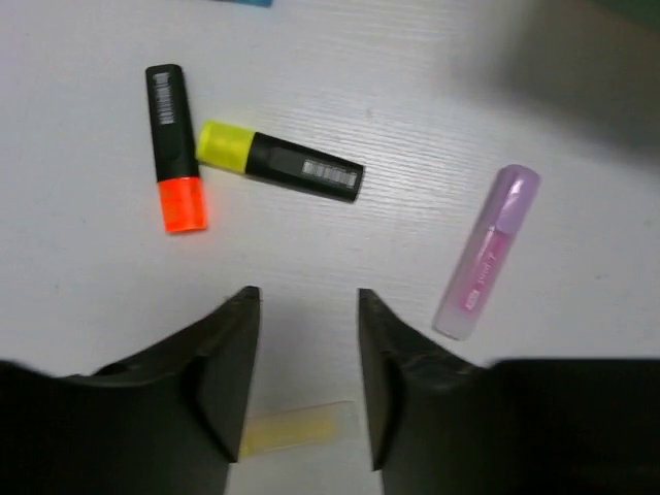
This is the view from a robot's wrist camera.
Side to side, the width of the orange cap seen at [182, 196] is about 1.0 inches.
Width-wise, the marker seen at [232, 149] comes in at 1.0 inches.
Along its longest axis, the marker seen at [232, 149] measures 4.1 inches.
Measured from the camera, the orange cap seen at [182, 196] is 9.9 inches away.
